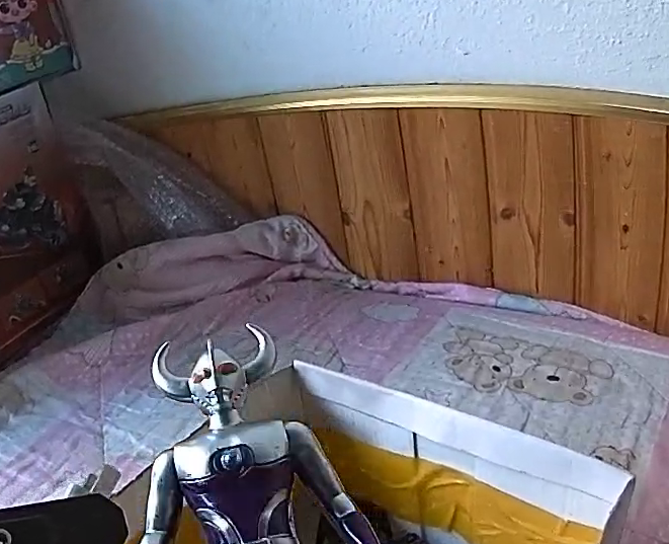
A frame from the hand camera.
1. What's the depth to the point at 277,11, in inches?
About 26.1 in.
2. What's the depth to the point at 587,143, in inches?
About 21.7 in.
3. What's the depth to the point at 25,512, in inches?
About 5.2 in.
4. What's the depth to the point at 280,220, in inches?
About 30.1 in.
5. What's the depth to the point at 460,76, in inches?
About 23.6 in.
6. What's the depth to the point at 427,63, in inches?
About 24.0 in.
